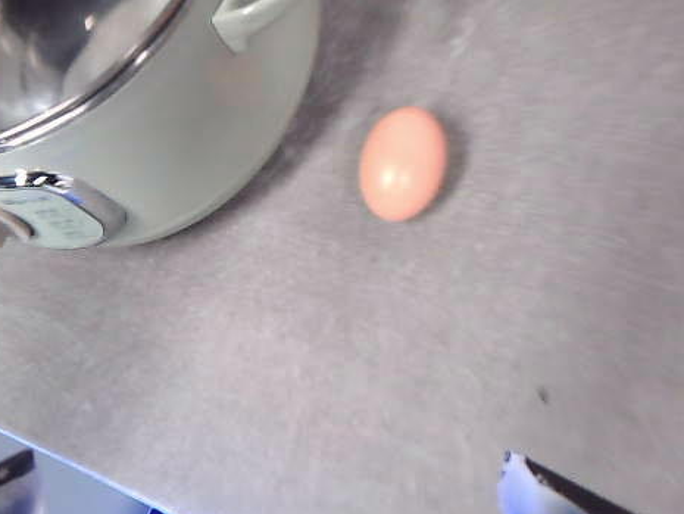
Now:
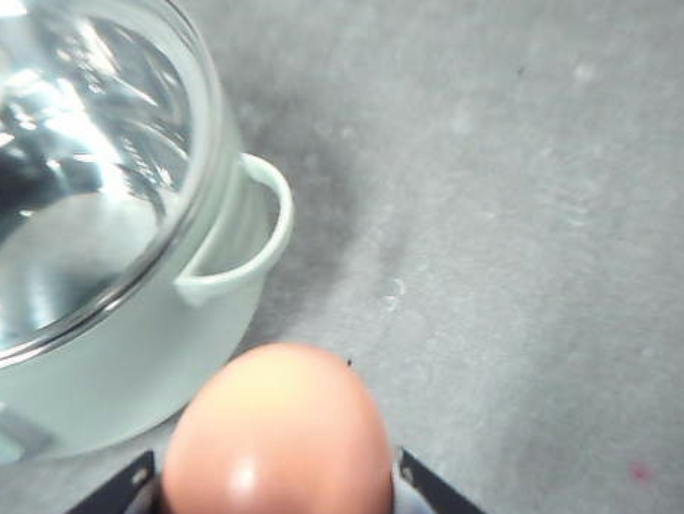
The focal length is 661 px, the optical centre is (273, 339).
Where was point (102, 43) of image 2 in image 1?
out of view
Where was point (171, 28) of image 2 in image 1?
out of view
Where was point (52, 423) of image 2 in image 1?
[122, 196]
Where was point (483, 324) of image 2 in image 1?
[561, 51]
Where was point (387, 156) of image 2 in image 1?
out of view
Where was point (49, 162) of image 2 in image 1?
out of view
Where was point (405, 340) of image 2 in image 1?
[474, 83]
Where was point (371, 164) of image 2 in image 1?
out of view
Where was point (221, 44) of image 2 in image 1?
out of view
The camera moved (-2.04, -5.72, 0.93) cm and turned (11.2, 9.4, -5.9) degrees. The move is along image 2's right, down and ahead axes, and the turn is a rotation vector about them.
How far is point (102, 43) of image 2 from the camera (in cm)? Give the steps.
Same point in image 1: out of view, so can't triangulate
Depth by eye ≈ 35.4 cm
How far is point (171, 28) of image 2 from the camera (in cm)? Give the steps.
Same point in image 1: out of view, so can't triangulate
Depth by eye ≈ 32.2 cm
